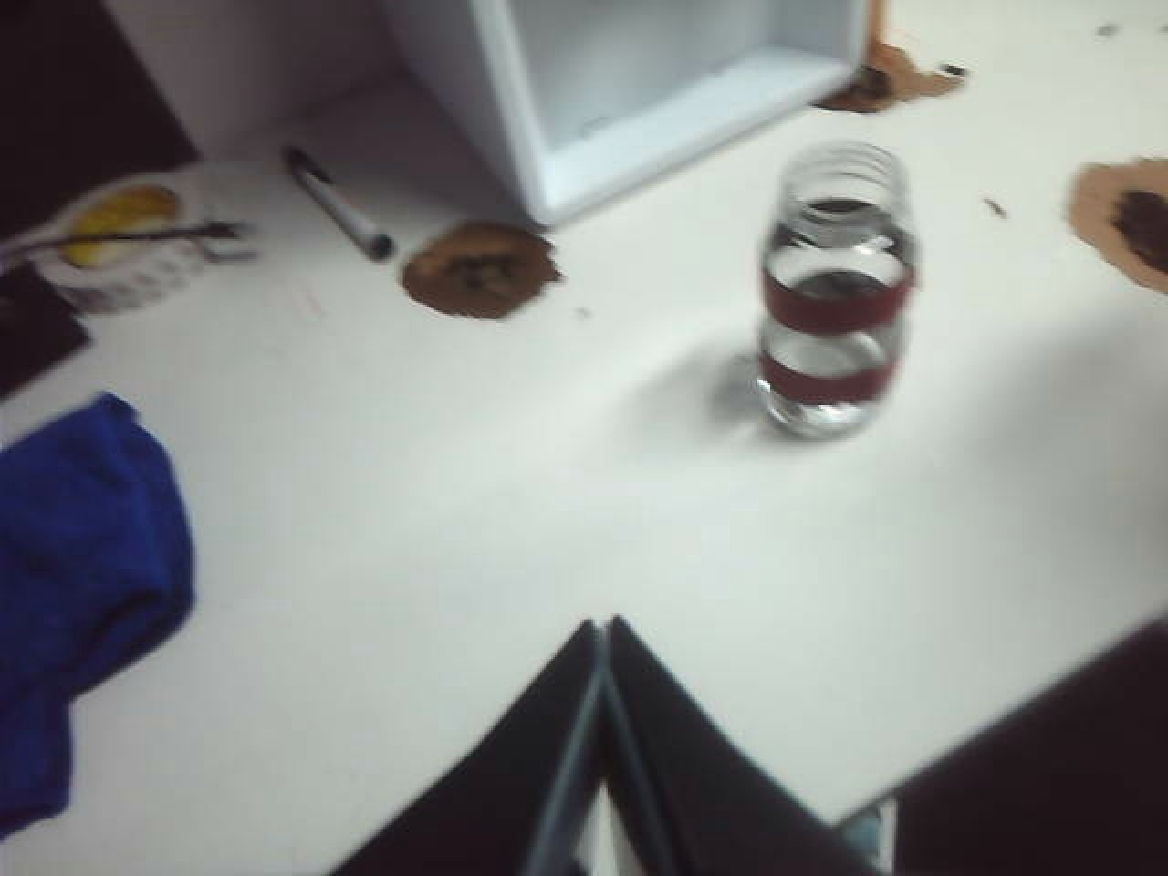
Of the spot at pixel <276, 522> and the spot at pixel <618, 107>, the spot at pixel <276, 522> is lower.
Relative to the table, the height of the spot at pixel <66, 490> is 3.1 centimetres.
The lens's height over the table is 34.6 centimetres.
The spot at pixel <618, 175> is 1.9 centimetres above the table.
